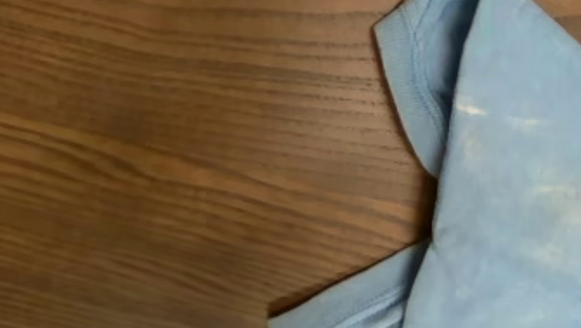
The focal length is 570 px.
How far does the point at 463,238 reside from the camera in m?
0.24

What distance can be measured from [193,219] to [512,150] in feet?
0.48

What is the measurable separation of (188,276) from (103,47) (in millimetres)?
110

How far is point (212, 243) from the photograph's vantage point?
266 millimetres

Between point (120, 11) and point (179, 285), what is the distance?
12.6cm

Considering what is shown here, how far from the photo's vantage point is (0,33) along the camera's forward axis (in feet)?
0.83

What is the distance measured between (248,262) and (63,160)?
0.315 ft

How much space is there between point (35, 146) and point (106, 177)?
3.4 centimetres

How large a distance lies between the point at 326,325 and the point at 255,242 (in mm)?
52

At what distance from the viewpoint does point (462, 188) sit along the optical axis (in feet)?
0.78

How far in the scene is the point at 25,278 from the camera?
10.50 inches

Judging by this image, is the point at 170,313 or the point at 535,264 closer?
the point at 535,264

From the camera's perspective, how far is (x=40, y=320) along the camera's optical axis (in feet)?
0.88

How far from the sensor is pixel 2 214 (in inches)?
10.36

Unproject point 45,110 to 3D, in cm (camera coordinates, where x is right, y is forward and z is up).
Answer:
(-10.8, 25.8, 2.3)

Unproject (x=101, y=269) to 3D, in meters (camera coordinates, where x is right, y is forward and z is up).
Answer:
(-0.089, 0.267, -0.050)

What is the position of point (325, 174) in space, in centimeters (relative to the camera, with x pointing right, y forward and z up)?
(1.7, 26.3, -0.5)

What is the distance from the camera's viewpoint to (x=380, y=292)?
0.865ft

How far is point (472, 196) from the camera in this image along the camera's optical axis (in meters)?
0.24

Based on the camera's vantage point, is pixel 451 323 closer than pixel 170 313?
Yes
